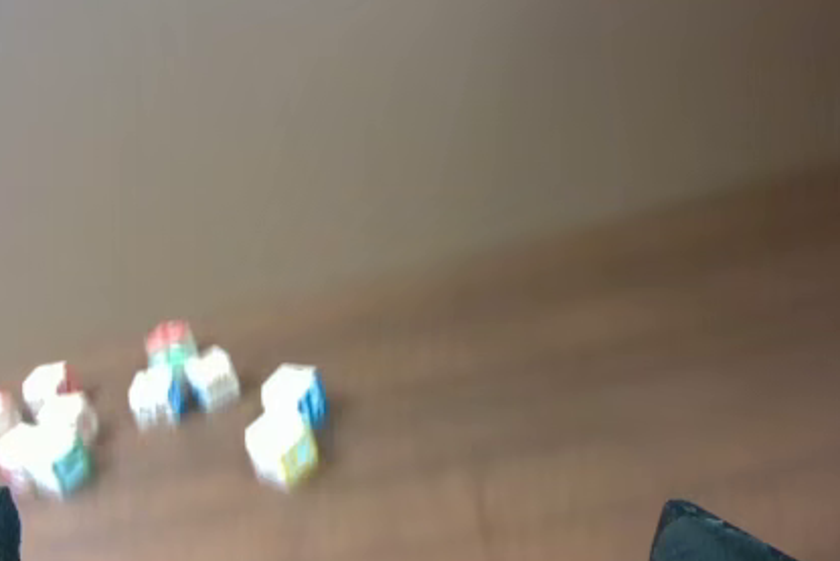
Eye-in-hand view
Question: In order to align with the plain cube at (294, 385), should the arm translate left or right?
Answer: Left for the plain cube at (294, 385).

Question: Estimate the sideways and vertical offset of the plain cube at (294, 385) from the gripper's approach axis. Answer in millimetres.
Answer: Shift 30 mm left and 174 mm down.

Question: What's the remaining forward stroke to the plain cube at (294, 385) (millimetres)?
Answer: That'd be 308 mm.

